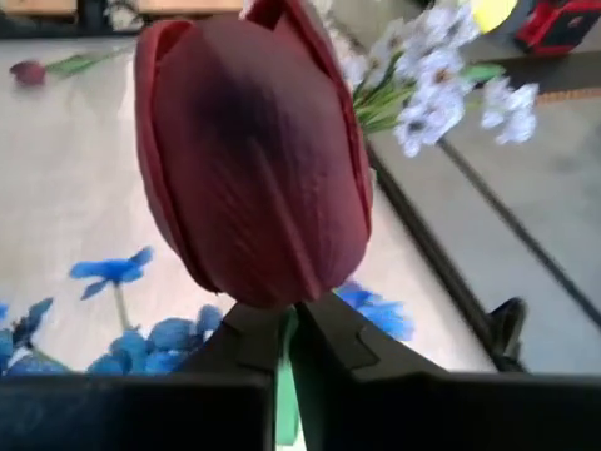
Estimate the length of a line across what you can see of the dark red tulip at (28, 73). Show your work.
Actual size ≈ 5.4 cm
Edge pixels: (11, 73), (45, 73)
Size in the image = 45 − 11 = 34 px
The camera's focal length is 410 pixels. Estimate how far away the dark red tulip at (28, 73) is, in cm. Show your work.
Depth = focal length × actual size / size in the image = 410 × 5.4 / 34 = 65.1 cm
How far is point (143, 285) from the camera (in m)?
0.463
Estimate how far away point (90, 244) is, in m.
0.490
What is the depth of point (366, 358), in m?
0.063
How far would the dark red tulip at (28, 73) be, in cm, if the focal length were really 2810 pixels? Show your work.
Depth = focal length × actual size / size in the image = 2810 × 5.4 / 34 = 446.3 cm
